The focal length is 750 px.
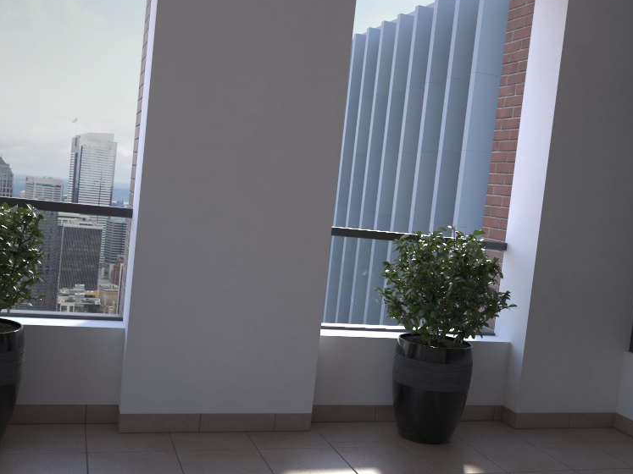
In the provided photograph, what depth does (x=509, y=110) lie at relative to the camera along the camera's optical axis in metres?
4.83

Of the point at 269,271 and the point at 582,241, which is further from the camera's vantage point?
the point at 582,241

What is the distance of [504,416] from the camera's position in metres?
4.59

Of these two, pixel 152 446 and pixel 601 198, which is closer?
pixel 152 446

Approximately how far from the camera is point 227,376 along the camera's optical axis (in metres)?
3.92

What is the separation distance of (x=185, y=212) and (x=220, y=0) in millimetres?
1059

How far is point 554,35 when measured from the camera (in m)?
4.43

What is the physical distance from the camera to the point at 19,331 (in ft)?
11.2

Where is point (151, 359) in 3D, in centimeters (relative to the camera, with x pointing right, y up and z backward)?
(-82, -61, -379)

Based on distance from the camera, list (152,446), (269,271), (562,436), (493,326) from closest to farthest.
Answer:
(152,446) → (269,271) → (562,436) → (493,326)

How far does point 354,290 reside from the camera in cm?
446

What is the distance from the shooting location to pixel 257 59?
381 centimetres

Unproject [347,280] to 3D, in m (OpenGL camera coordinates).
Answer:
(0.19, -0.26, -4.44)

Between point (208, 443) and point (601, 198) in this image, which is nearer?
point (208, 443)

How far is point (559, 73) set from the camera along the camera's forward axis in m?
4.35

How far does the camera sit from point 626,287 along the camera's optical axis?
15.3 feet

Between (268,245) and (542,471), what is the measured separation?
1832 millimetres

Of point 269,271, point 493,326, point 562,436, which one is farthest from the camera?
point 493,326

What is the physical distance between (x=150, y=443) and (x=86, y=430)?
0.35m

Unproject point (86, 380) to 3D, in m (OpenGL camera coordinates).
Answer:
(-1.16, -0.73, -3.85)

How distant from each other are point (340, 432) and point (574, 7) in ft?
9.18

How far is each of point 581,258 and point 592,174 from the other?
0.51 metres

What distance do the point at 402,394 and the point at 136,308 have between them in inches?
58.0
